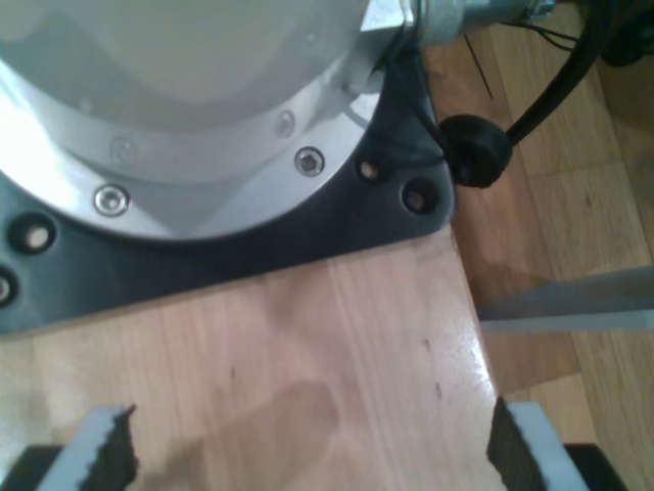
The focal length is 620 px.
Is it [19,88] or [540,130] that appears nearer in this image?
[19,88]

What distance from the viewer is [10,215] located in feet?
0.529

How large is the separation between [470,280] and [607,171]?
0.317 metres

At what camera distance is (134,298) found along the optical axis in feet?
0.575

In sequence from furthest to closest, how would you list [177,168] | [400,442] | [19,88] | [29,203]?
[400,442] > [29,203] > [177,168] > [19,88]

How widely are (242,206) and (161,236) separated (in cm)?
2.3

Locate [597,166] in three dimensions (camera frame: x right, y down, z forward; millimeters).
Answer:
(461, -144, 1077)

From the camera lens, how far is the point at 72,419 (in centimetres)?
17.1

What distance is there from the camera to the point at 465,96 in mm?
1073

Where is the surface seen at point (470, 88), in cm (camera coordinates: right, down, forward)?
(24.5, -27.8, 107.7)

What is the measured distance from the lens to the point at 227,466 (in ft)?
0.584

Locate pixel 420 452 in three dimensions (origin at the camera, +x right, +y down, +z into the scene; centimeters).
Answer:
(2.8, 6.1, 19.1)

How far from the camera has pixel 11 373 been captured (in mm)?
169

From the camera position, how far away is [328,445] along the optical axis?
0.185 meters

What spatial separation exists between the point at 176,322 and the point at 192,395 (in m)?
0.021

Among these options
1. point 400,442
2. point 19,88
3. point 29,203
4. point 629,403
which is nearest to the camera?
point 19,88

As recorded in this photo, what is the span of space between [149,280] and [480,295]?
0.894 meters

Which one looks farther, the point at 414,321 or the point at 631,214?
the point at 631,214

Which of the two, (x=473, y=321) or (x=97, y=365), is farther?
(x=473, y=321)

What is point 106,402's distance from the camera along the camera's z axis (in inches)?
6.83

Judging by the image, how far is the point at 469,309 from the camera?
0.200 metres

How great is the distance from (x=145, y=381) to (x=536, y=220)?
0.960 m
